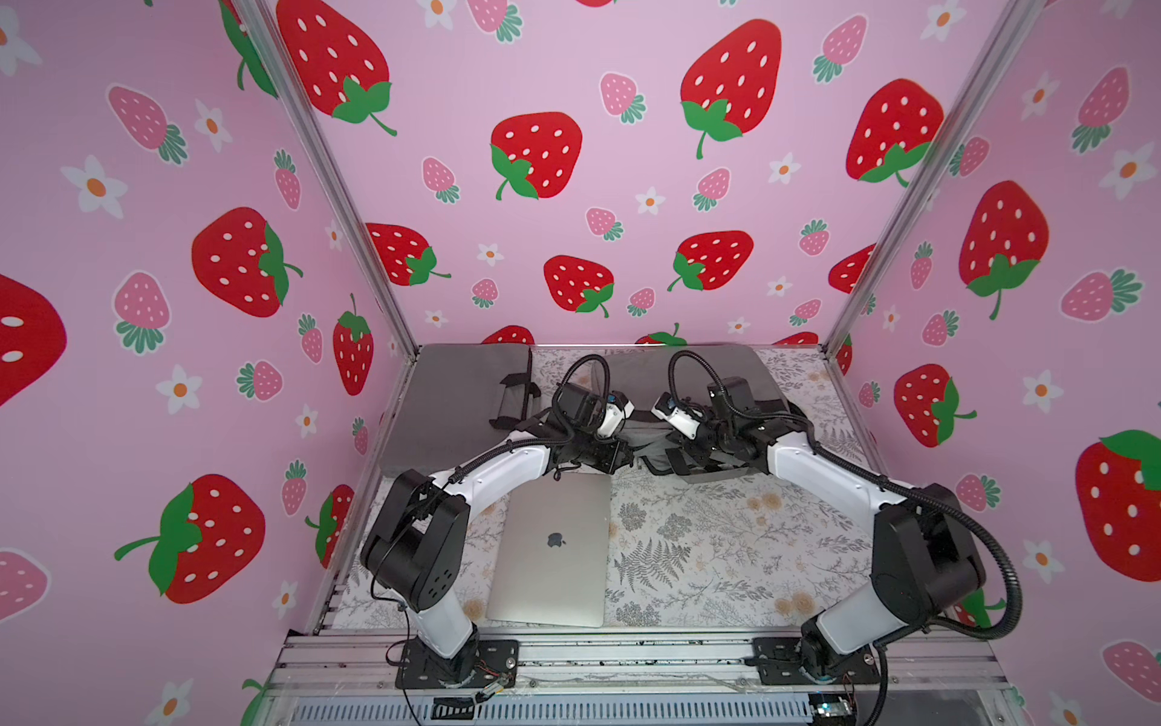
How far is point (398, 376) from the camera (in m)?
1.235
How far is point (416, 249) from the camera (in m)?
1.037
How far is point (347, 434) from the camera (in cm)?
99.0
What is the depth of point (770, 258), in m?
1.068
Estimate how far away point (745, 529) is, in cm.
91.1
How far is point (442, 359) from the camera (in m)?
1.214
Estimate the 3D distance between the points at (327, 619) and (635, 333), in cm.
94.8
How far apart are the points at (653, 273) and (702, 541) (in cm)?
63.4
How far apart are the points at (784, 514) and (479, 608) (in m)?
0.640
